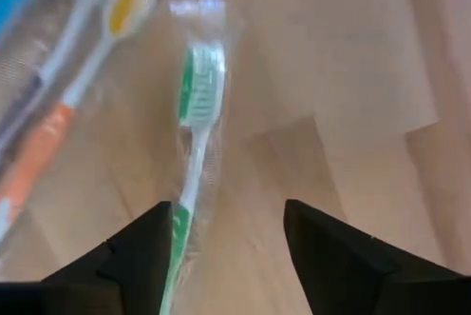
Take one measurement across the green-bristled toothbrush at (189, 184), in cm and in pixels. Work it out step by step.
Actual span ≈ 11.1 cm
Endpoints: (176, 285), (208, 44)
Apparent span = √((208 - 176)² + (285 - 44)²) = 243 px
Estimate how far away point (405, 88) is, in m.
0.12
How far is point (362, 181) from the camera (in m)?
0.13
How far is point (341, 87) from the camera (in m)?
0.12
